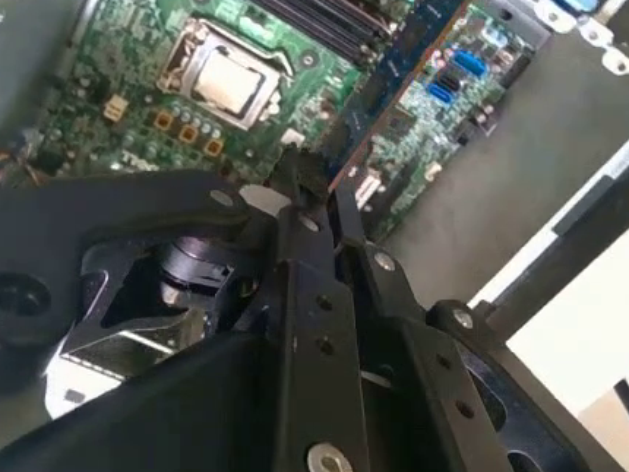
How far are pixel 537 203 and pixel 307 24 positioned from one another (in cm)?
16.7

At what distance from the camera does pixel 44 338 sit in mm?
65

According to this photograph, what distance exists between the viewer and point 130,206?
0.093 meters

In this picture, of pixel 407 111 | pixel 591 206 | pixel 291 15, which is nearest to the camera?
pixel 591 206

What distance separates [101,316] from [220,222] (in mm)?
25

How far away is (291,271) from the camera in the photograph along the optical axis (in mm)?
95

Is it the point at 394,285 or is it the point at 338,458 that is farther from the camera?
the point at 394,285

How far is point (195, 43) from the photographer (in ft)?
1.132

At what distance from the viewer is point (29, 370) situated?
0.066m

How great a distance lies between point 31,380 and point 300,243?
60 mm

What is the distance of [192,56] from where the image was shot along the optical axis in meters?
0.349

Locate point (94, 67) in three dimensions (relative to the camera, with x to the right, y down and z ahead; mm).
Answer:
(-140, -107, 357)

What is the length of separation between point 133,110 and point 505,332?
263 mm

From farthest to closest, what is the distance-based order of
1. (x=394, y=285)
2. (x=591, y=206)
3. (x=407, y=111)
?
(x=407, y=111) > (x=591, y=206) > (x=394, y=285)

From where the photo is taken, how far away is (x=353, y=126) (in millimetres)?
151

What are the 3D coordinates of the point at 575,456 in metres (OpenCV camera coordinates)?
(0.040, 0.034, 0.091)

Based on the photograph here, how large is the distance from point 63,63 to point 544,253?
305 millimetres

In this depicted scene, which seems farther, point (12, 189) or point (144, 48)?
point (144, 48)

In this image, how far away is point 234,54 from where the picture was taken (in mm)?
350

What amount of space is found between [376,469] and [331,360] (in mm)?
15

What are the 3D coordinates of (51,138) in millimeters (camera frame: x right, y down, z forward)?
(-177, -66, 380)

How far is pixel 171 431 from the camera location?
0.066m

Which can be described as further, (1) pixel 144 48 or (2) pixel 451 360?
(1) pixel 144 48
